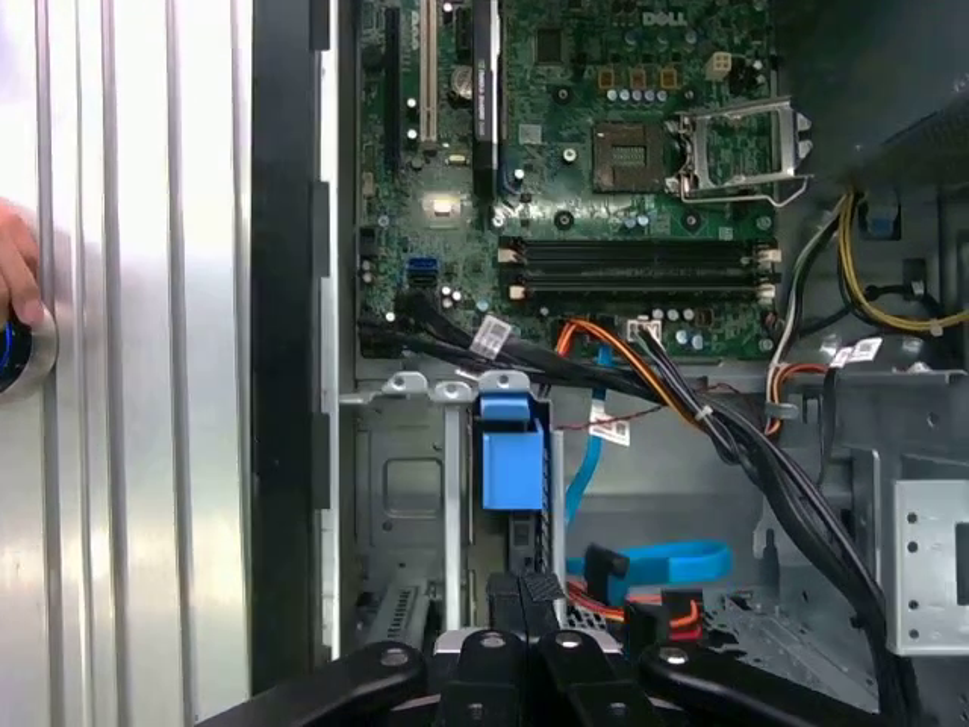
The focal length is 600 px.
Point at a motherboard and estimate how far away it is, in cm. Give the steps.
Position in the image: (567, 159)
Edge pixels: (361, 177), (777, 180)
Size in the image = √((777 − 361)² + (180 − 177)²) = 416 px
Physical size ≈ 23.3 cm
Distance from the camera = focal length × physical size / size in the image = 600 × 23.3 / 416 = 33.6 cm
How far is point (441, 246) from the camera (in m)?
0.348
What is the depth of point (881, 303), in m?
0.361
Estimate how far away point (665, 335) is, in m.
0.345
